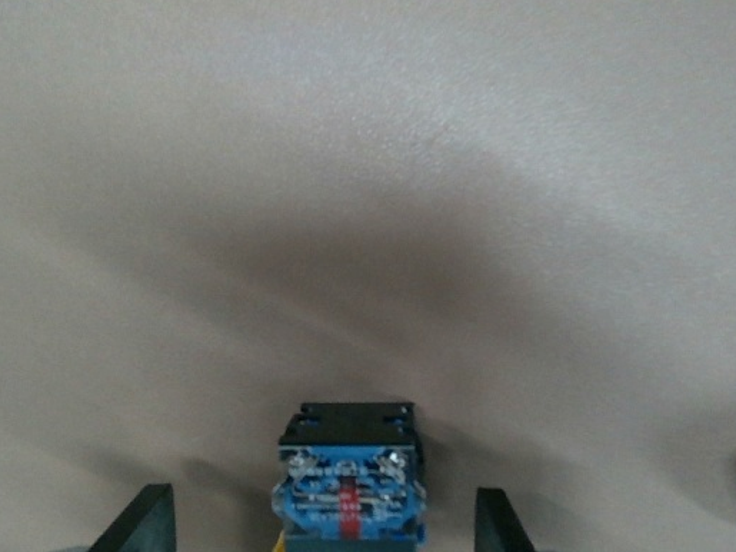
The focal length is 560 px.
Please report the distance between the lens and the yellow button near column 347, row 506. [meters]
0.129 m
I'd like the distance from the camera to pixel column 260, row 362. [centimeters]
15.3 cm
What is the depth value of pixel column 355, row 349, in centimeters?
15.1 cm
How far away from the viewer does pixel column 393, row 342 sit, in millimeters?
150 mm
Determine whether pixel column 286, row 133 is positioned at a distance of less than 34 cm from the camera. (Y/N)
Y
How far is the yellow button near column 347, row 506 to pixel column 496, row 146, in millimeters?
95 mm
